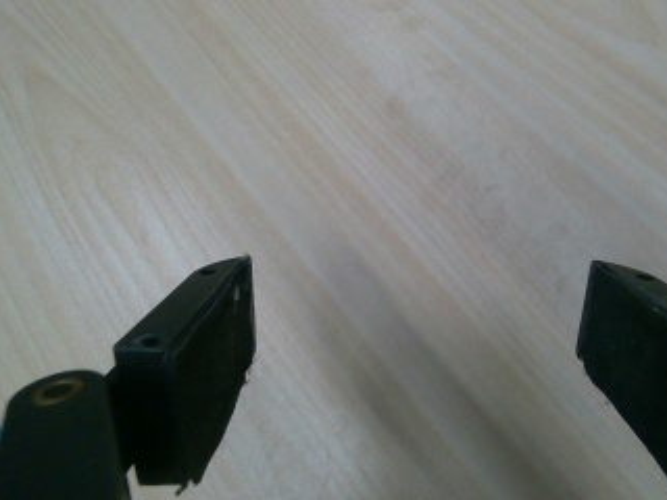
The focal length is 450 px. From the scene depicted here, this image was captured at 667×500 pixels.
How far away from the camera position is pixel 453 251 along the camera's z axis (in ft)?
0.441

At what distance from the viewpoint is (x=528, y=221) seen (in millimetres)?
131

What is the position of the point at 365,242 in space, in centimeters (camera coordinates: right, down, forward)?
(1.0, -0.2, 14.0)

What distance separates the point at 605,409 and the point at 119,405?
0.388ft

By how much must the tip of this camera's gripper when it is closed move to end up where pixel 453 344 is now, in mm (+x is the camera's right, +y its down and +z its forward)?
(16, 19, 18)

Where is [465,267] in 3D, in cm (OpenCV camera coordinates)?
(4.0, 0.5, 13.3)

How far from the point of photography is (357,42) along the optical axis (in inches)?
6.09

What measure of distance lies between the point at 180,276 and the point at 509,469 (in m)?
0.115

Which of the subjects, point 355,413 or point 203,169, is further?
point 203,169

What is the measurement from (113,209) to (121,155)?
20mm

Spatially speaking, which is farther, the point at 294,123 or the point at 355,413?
the point at 294,123

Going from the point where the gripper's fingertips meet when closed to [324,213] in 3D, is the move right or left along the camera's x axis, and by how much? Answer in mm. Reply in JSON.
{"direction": "left", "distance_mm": 21}

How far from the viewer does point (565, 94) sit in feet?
0.447

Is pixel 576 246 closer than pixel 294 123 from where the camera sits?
Yes

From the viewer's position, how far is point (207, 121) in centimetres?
16.0

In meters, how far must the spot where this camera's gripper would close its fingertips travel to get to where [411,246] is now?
0.028

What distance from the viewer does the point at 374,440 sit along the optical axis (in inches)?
5.06

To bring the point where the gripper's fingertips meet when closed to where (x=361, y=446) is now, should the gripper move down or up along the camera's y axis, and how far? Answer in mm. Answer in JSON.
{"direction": "down", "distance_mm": 48}

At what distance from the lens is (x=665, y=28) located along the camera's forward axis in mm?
134

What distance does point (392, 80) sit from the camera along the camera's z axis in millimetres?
149

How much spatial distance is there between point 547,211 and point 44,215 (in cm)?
16.8

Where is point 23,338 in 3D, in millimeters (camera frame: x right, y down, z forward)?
(-102, 29, 157)

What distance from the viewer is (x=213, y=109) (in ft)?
0.528

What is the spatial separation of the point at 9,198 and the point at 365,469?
154 millimetres

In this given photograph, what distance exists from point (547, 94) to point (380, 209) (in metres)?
0.064
